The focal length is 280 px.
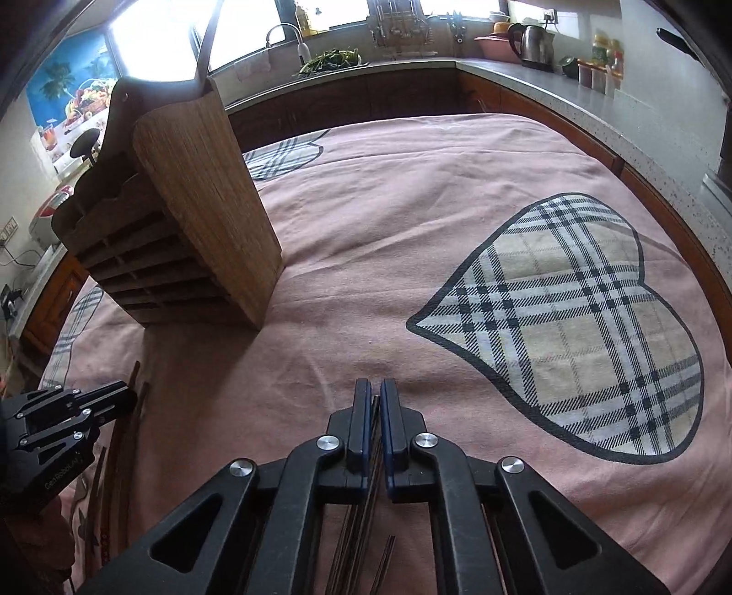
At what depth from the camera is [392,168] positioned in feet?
0.821

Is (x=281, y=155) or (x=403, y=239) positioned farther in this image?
(x=281, y=155)

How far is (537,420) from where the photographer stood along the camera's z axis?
0.102 metres

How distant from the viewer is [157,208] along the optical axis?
8.9 centimetres

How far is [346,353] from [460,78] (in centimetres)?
111.6

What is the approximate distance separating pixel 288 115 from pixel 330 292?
1.163 metres

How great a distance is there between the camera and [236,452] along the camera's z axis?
0.391ft

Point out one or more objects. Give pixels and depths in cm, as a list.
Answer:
- pink cloth [412,229]: 19.1 cm

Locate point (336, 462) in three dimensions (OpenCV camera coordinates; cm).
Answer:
(-1.1, 4.4, 7.5)

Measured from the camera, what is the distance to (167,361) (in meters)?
0.161

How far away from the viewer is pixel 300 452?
73mm

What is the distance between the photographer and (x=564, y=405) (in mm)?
102

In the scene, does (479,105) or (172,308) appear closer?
(172,308)

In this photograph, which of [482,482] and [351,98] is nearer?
[482,482]

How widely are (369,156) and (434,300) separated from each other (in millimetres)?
214

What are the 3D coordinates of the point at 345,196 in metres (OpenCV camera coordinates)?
(-0.023, -0.104, 0.233)

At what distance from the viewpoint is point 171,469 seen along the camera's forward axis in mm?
114

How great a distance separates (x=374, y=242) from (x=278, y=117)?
114.8 centimetres
